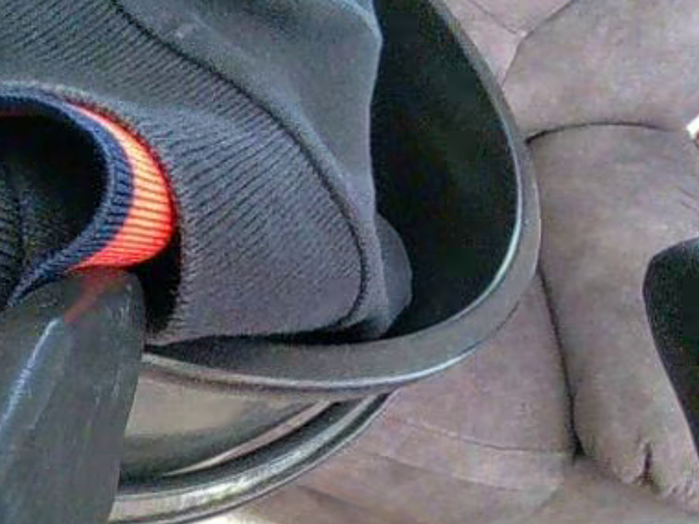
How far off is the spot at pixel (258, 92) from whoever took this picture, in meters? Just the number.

0.144

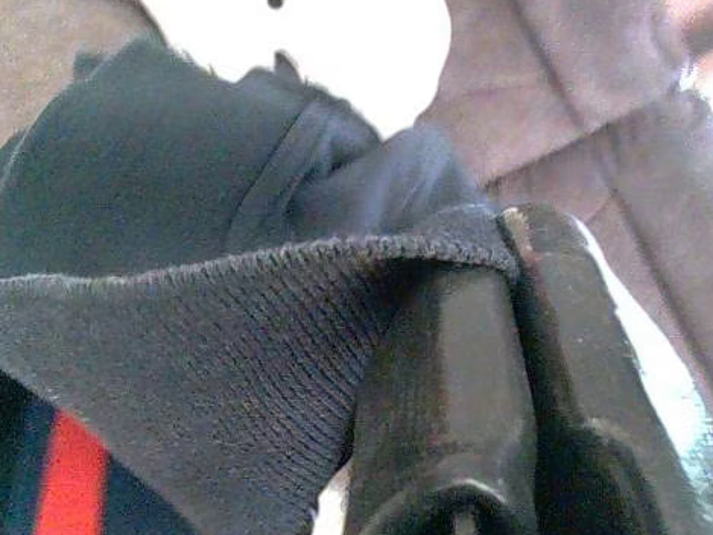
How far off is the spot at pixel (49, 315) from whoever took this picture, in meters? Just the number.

0.078

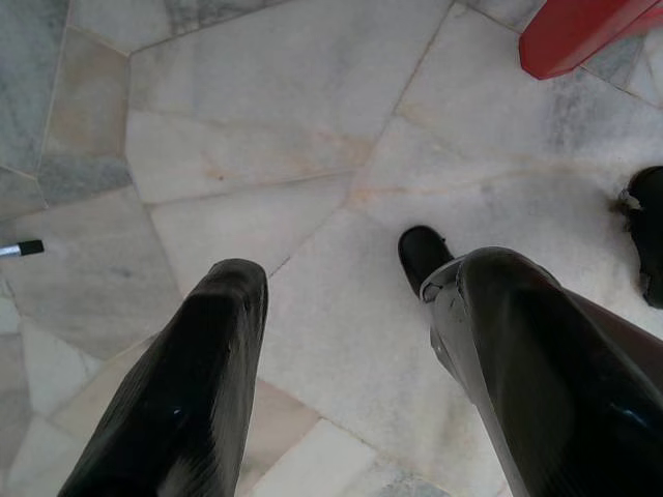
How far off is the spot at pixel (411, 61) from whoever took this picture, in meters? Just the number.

0.597

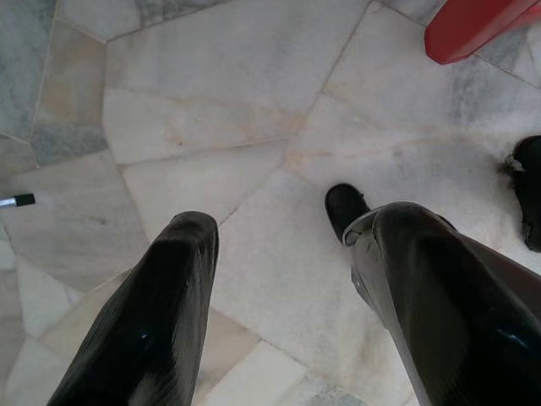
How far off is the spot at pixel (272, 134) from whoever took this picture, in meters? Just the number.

0.623

